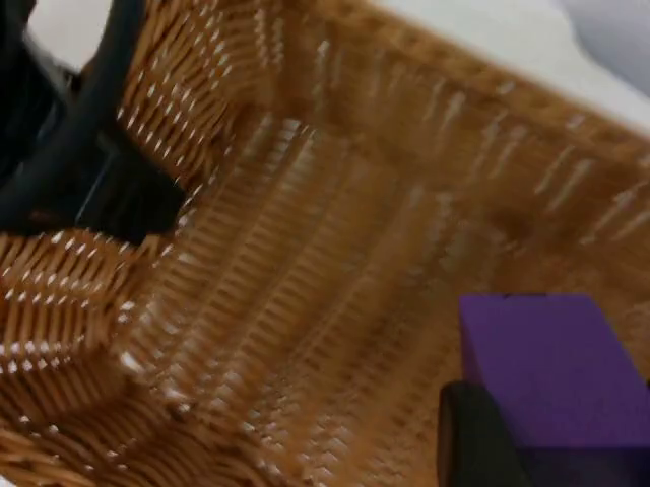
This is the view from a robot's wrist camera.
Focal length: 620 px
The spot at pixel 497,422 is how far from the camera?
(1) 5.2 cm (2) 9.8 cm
(2)
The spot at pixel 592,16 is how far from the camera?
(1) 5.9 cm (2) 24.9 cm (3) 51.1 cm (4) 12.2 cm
(3)
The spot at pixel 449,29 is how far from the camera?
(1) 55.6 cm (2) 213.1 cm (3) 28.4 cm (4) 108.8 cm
(1)
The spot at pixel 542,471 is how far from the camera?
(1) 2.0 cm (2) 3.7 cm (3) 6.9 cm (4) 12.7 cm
(4)
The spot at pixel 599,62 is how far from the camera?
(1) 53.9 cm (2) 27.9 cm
(1)
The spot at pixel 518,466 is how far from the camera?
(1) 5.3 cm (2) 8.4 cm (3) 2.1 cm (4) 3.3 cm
(2)
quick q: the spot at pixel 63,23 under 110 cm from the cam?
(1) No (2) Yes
(2)
